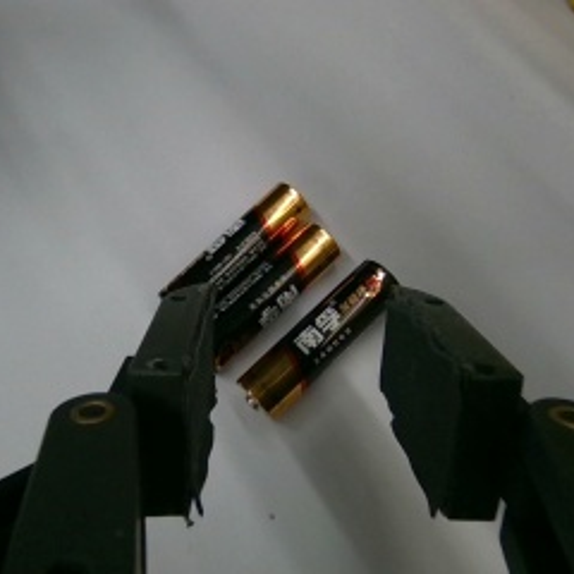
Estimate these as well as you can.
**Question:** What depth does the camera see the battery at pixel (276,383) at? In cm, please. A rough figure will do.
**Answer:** ~13 centimeters

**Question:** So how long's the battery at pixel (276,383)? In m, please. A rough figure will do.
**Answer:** ~0.05 meters

